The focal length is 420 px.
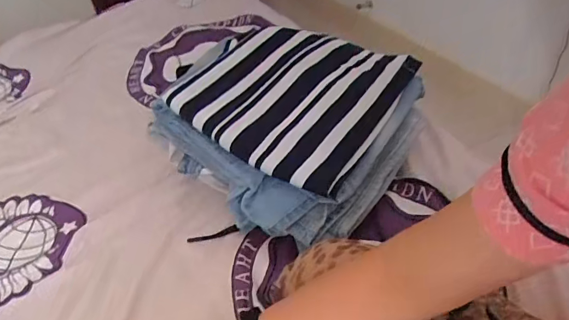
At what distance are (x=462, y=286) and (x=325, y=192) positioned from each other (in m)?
0.208

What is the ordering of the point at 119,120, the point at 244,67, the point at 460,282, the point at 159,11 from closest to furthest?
the point at 460,282 < the point at 244,67 < the point at 119,120 < the point at 159,11

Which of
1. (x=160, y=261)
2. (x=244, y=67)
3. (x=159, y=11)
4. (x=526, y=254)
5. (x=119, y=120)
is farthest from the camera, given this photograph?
(x=159, y=11)

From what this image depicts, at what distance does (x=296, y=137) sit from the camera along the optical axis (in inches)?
21.32

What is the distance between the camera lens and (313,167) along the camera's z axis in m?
0.529

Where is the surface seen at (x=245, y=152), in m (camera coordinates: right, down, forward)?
(-0.052, -0.011, 0.572)

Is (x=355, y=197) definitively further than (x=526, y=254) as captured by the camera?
Yes

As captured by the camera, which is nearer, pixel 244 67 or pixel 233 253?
pixel 233 253

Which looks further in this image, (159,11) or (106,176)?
(159,11)

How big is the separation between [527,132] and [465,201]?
90 mm

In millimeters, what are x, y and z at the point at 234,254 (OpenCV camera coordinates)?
(-66, 125, 560)

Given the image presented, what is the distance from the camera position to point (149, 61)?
859mm

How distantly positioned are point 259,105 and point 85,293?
12.79 inches

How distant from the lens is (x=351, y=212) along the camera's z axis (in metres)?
0.541

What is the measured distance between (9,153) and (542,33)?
123.1cm

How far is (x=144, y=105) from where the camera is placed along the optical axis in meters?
0.779

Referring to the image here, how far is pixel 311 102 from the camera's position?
1.871 feet

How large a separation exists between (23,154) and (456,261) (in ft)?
2.294

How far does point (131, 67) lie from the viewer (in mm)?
869

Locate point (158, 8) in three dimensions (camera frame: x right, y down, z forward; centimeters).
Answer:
(-30.9, -37.1, 103.5)

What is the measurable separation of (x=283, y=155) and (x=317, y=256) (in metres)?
0.140

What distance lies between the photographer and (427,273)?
373 millimetres

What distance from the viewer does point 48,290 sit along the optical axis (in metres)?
0.537
